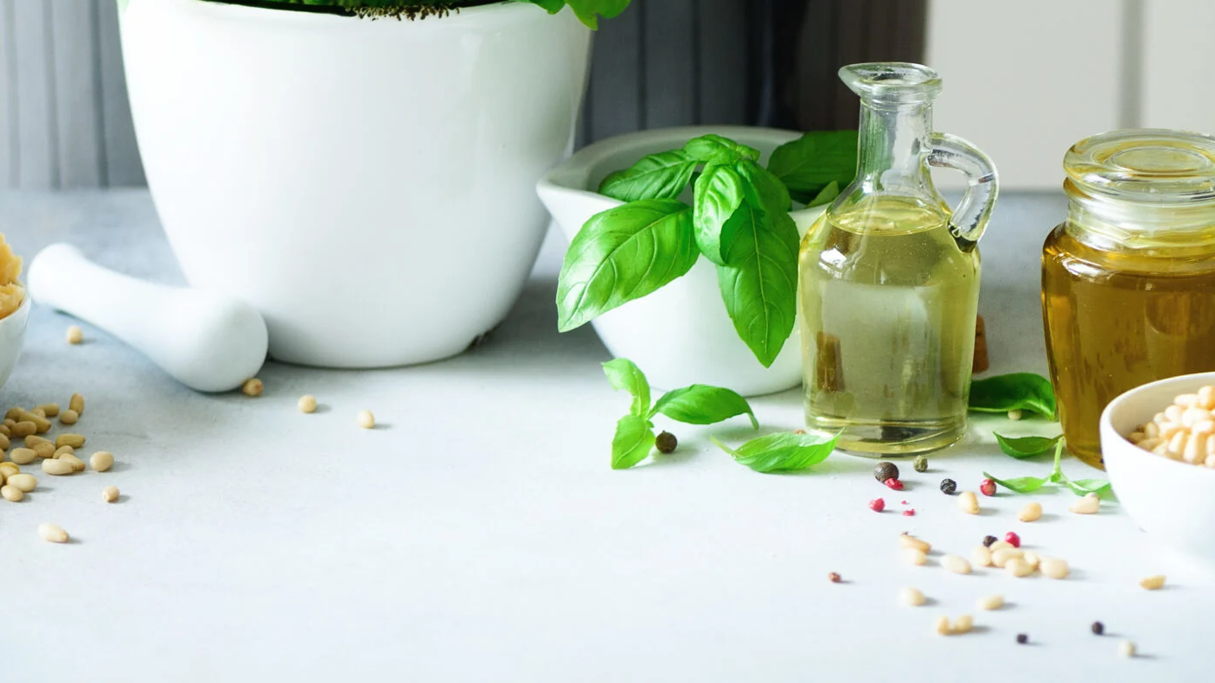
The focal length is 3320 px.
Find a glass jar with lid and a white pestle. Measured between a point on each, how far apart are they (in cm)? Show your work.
Glass jar with lid: at (1150, 268), depth ≈ 115.4 cm
White pestle: at (156, 319), depth ≈ 125.4 cm
Gap across the image ≈ 35.7 cm
Depth gap = 125.4 - 115.4 = 10.0 cm
Total distance = √(gap across the image² + depth gap²) = √(35.7² + 10.0²) = 37.1 cm
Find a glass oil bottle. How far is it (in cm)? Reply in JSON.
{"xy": [893, 279], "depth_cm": 117.0}
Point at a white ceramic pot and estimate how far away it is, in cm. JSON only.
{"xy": [353, 162], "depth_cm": 122.2}
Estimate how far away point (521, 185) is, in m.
1.250
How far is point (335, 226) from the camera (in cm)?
123.6
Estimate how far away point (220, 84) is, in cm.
122.1
